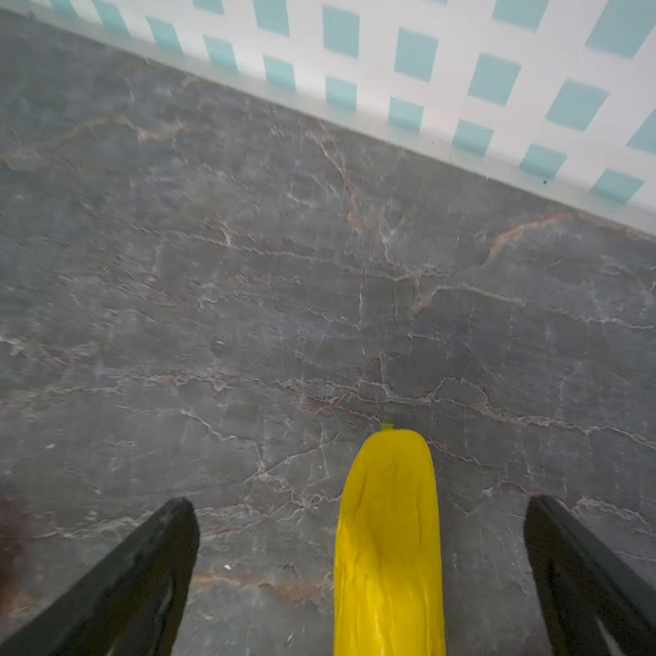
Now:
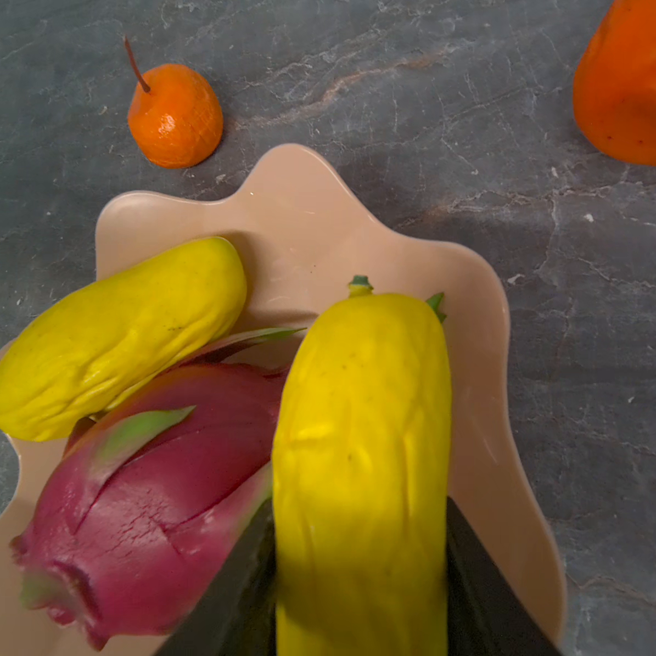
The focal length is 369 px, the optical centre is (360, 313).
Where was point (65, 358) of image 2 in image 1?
out of view
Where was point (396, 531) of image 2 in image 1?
moved
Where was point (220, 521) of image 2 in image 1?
out of view
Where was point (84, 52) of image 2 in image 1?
out of view
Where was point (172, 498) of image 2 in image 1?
out of view
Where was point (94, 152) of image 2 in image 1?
out of view
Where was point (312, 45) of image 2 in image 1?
[161, 494]
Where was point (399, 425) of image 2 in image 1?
moved
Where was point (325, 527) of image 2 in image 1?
moved
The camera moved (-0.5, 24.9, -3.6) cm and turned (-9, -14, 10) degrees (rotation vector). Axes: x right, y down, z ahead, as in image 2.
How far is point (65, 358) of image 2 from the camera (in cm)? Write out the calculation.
In image 1: out of view, so can't triangulate
Depth ≈ 15.0 cm
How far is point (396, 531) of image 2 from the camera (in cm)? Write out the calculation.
In image 1: it moved, so can't triangulate
Depth ≈ 6.9 cm
